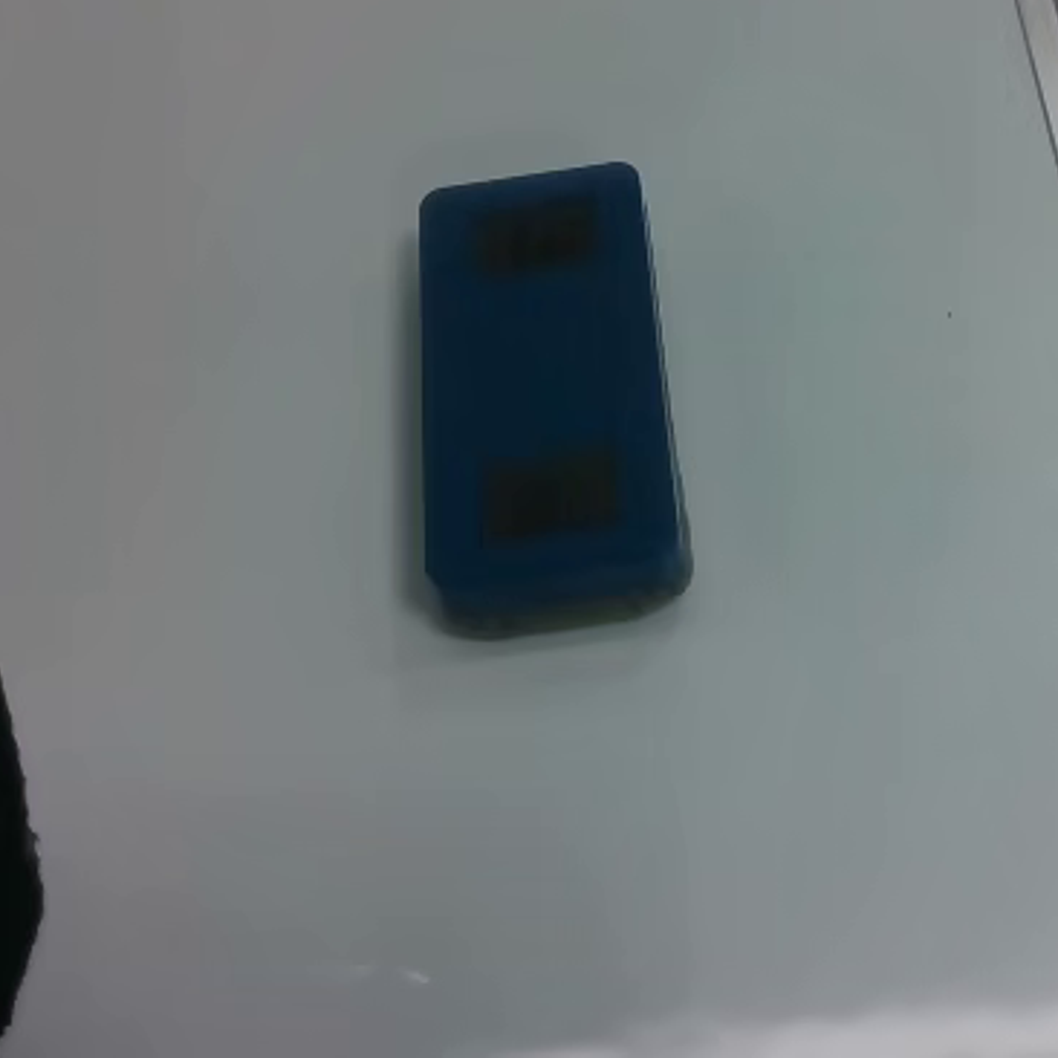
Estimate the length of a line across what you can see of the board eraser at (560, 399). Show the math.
Physical span ≈ 5.5 cm
Endpoints: (424, 417), (664, 386)
Span in pixels = sqrt((664 - 424)^2 + (417 - 386)^2) = 242 px
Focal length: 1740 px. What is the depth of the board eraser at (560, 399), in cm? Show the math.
Depth = focal length * physical span / span in pixels = 1740 * 5.5 / 242 = 39.5 cm
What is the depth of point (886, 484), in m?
0.41
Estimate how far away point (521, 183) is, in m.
0.44
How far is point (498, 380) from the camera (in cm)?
40.1
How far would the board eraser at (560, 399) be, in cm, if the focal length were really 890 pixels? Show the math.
Depth = focal length * physical span / span in pixels = 890 * 5.5 / 242 = 20.2 cm
